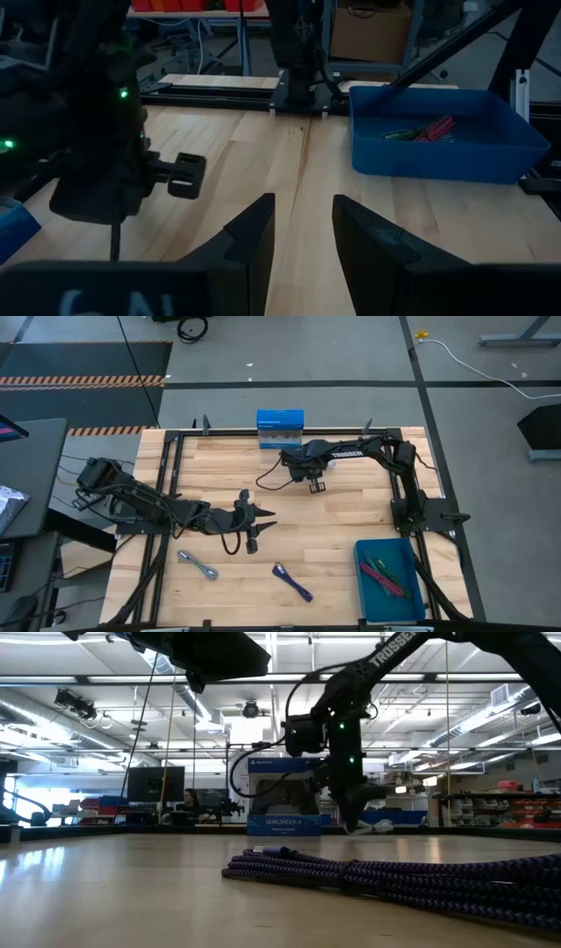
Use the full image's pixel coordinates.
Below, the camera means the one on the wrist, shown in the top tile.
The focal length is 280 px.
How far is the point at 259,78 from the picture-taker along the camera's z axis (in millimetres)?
736

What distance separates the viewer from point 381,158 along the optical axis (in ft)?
1.342

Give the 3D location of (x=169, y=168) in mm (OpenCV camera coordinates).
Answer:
(-119, 8, 298)

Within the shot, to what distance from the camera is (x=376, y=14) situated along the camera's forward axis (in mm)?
1825

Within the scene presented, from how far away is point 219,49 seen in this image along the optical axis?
11.429 feet

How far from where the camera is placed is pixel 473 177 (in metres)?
0.405

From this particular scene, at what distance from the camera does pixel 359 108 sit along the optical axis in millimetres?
553

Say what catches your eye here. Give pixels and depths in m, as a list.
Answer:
- blue bin [491, 150]: 0.373 m

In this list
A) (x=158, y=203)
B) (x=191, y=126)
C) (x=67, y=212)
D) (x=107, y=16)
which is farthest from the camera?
(x=191, y=126)

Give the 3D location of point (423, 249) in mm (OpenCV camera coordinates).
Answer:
(32, 20, 65)

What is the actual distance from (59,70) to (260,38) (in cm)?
375.0

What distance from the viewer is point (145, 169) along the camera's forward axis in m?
0.289

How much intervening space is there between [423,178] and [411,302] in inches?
16.05

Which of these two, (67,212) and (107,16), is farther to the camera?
(67,212)

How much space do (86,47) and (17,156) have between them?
0.288 ft

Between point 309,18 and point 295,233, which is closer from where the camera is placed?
point 295,233

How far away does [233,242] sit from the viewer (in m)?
0.068

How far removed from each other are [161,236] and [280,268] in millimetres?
157
